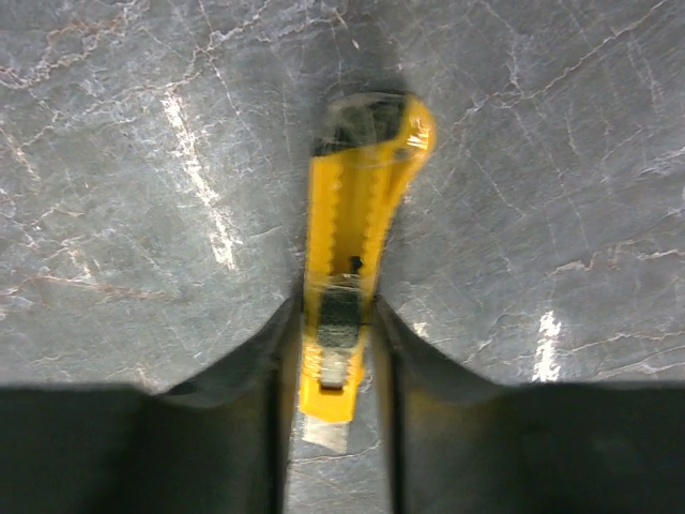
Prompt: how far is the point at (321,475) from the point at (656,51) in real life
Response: 8.3 in.

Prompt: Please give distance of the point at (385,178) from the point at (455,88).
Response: 1.3 in.

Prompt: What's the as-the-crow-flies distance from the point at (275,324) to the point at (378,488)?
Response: 5.6 in.

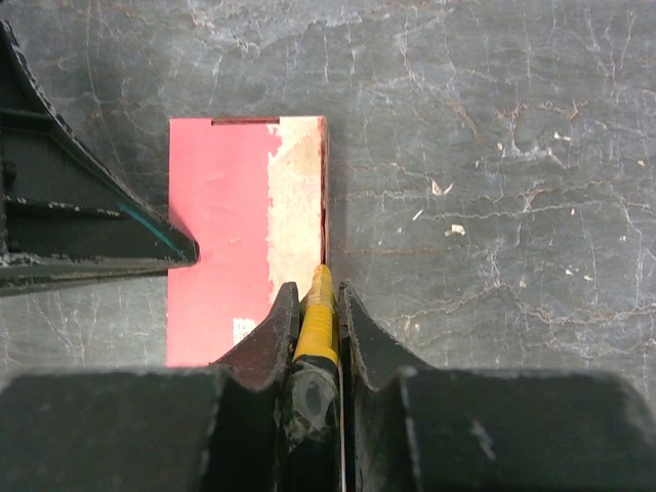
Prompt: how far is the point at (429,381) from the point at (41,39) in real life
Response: 11.7 in.

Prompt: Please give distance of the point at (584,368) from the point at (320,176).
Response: 6.9 in.

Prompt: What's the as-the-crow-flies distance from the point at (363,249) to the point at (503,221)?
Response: 3.1 in.

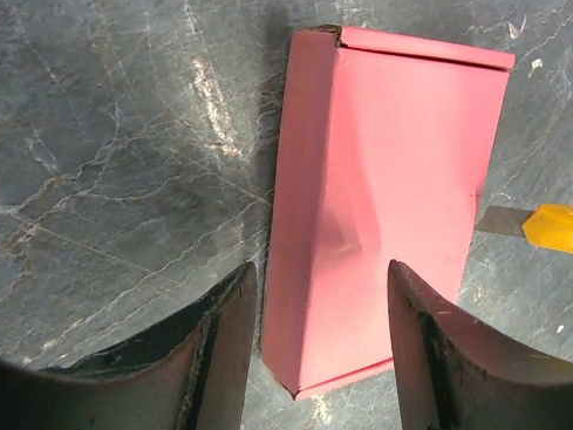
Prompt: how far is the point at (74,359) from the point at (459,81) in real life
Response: 6.1 in.

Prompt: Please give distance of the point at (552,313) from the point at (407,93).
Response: 9.5 in.

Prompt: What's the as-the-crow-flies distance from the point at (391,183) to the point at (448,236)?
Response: 1.6 in.

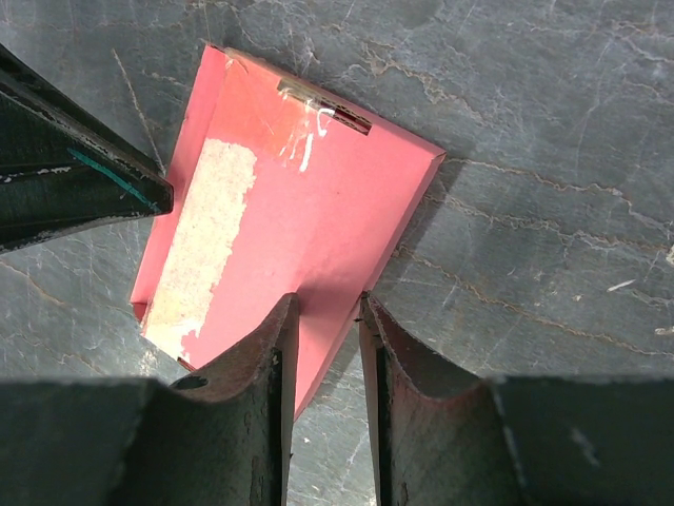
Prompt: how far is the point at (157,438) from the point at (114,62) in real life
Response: 8.2 in.

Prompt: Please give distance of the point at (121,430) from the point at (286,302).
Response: 4.0 in.

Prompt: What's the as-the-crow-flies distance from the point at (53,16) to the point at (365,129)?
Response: 7.2 in.

